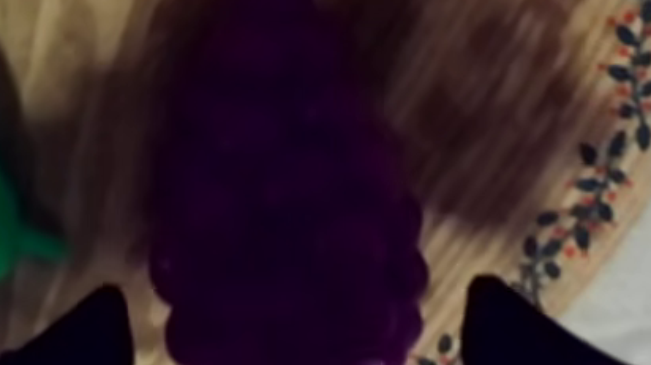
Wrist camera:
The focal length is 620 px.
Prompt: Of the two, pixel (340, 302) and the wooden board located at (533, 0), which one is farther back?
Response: wooden board located at (533, 0)

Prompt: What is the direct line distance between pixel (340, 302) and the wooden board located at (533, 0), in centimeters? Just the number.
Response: 9.1

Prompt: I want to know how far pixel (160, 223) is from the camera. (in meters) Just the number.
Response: 0.129

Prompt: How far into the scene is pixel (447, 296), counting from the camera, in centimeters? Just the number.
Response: 17.9

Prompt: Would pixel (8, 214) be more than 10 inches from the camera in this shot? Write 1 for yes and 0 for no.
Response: 0

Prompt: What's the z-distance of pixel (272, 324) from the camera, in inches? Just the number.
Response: 5.0

